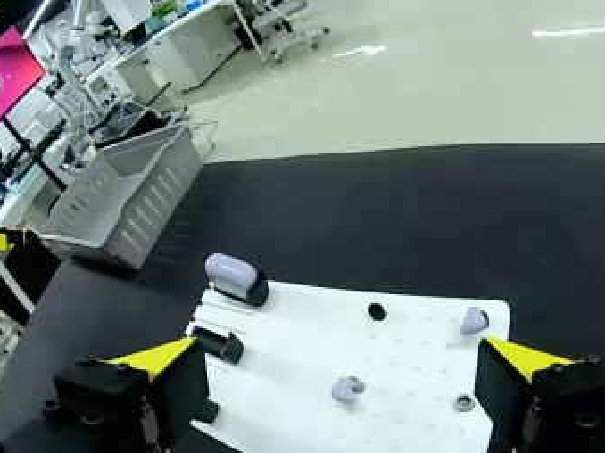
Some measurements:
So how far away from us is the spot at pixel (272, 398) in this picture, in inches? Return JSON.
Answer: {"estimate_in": 11.1}
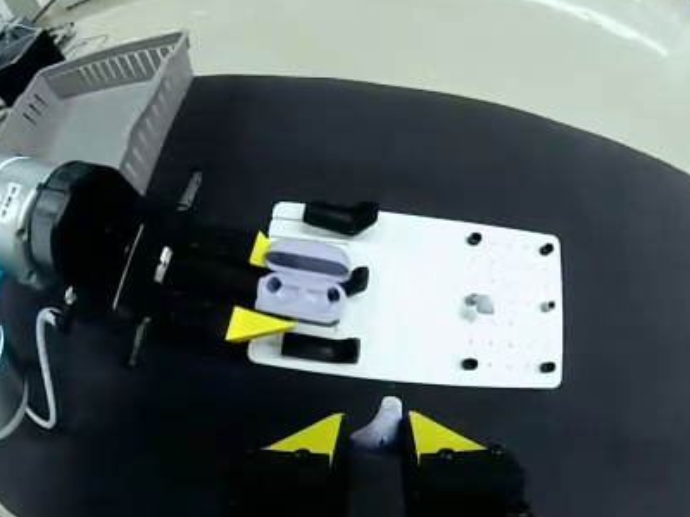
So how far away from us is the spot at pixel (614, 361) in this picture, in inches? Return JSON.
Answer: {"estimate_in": 11.8}
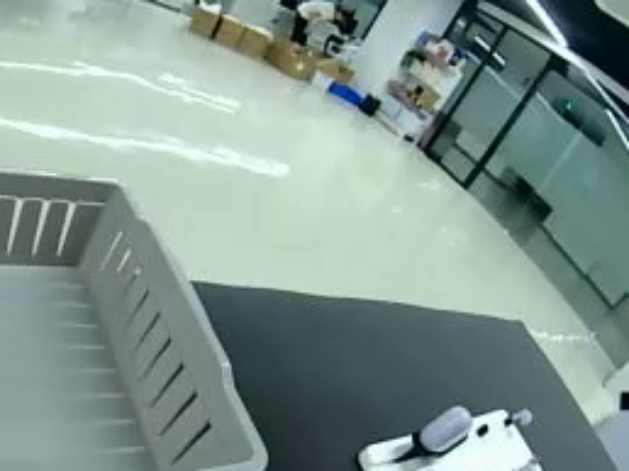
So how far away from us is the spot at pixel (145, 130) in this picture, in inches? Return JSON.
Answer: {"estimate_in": 103.0}
